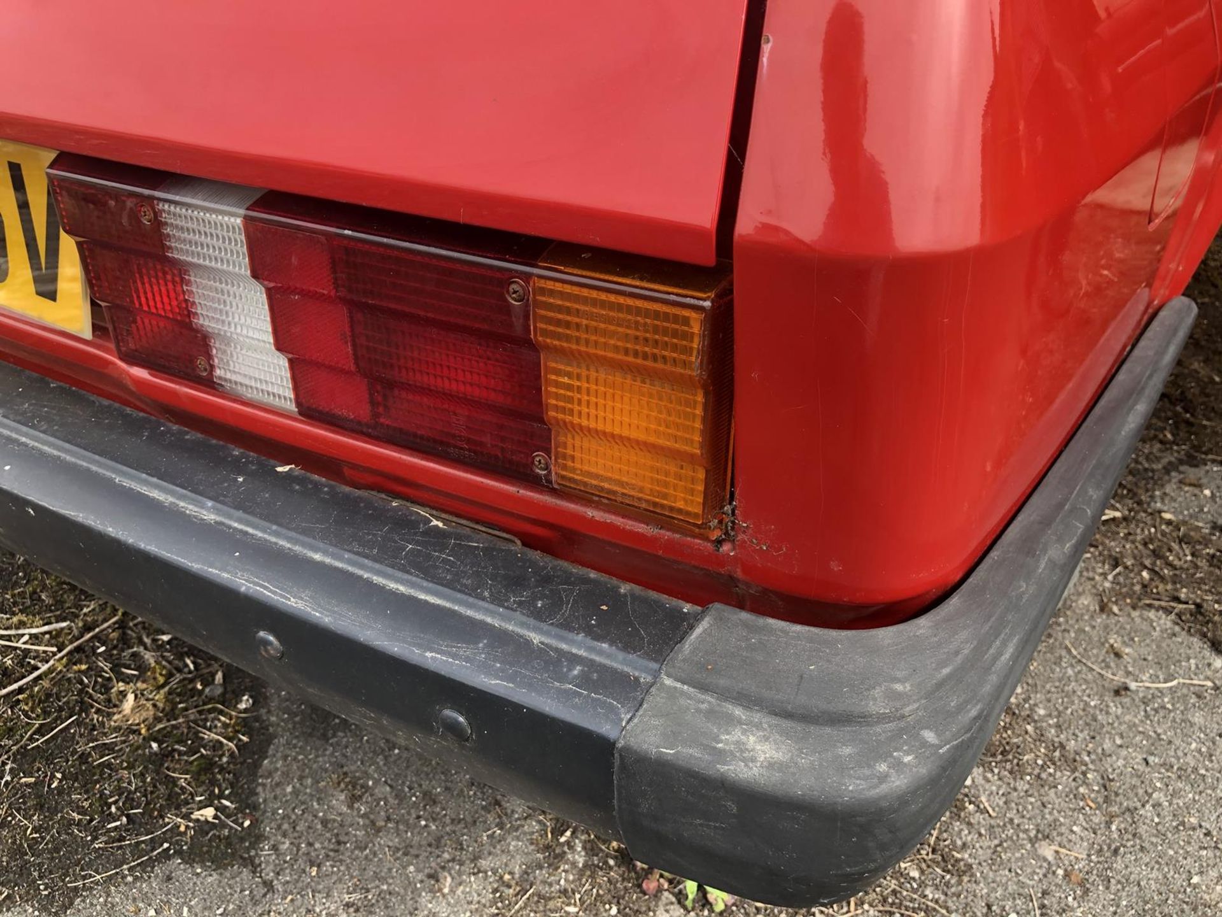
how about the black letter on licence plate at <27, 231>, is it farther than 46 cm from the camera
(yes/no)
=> Yes
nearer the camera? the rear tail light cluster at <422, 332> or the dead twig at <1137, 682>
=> The rear tail light cluster
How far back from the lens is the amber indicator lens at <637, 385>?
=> 64.3 cm
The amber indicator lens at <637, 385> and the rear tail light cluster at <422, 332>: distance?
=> 11.9 cm
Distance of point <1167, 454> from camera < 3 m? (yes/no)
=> Yes
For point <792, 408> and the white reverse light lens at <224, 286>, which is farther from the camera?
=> The white reverse light lens at <224, 286>
